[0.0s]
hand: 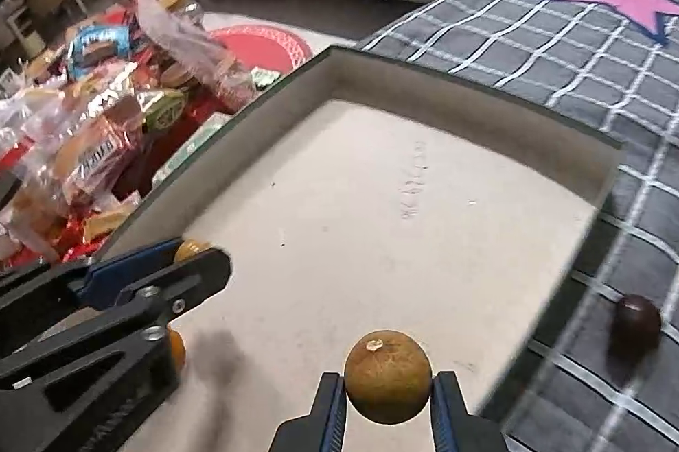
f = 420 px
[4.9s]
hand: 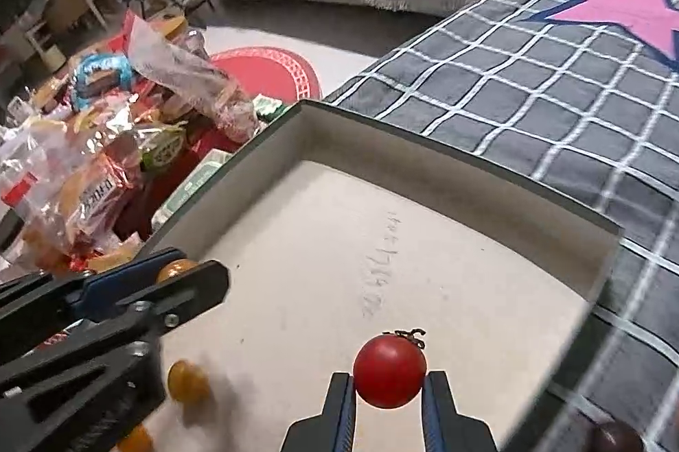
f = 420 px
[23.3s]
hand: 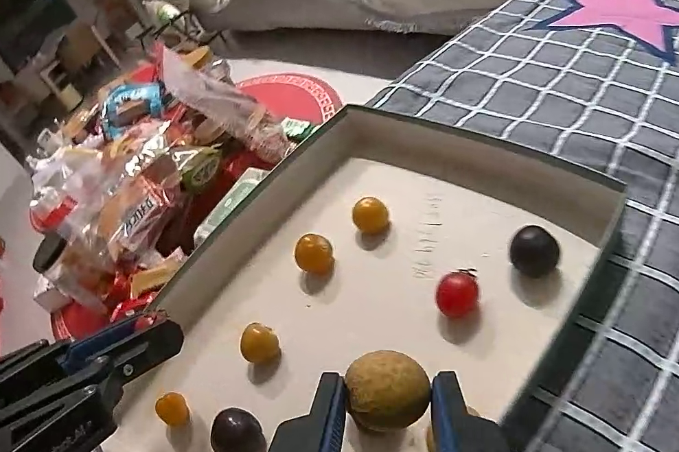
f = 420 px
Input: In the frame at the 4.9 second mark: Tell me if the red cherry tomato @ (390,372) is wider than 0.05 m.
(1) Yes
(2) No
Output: (2) No
